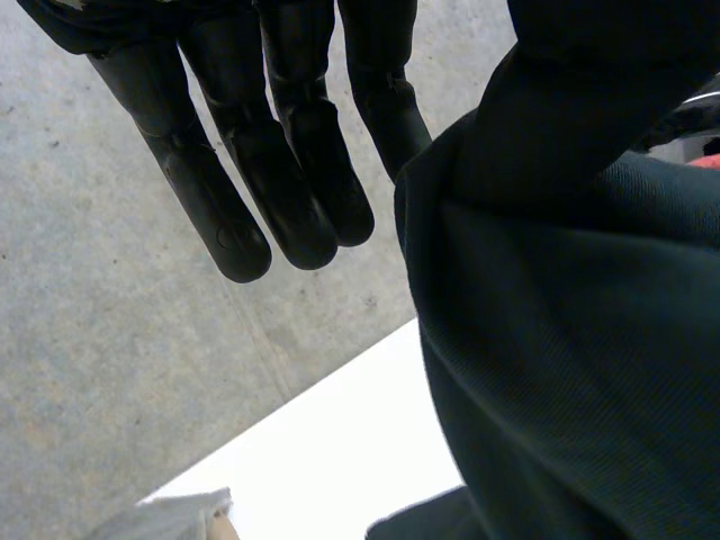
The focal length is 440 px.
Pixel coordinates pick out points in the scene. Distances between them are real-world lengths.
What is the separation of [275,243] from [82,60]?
1.212 feet

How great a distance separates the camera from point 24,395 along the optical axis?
1.832 feet

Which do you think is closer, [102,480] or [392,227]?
[102,480]

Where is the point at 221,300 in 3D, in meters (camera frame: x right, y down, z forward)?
(-0.219, 0.042, 0.690)

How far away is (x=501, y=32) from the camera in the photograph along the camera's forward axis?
105.0 centimetres

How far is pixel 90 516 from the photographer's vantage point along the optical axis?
58.9 centimetres

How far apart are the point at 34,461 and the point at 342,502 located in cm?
42.2

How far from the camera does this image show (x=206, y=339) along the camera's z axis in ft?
2.217

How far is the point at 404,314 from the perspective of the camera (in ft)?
2.849

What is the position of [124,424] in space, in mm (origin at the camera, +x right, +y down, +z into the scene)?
(-332, 212, 614)

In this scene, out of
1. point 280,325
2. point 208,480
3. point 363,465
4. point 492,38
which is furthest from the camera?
point 492,38

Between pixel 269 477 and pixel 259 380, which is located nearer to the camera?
pixel 269 477

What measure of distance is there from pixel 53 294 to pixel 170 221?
0.179m

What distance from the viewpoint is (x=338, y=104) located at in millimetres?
814

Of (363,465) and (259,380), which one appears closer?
(363,465)

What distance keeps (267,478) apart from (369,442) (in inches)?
5.28

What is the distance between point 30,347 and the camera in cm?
56.4

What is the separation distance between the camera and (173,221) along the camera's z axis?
2.163 ft

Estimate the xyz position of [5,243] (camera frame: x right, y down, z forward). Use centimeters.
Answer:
(-45.2, -3.8, 55.5)

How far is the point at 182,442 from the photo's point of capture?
652 mm

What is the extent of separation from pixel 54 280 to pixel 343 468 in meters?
0.448

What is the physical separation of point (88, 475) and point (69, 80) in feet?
1.764

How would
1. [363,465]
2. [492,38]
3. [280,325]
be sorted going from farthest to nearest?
[492,38] → [280,325] → [363,465]
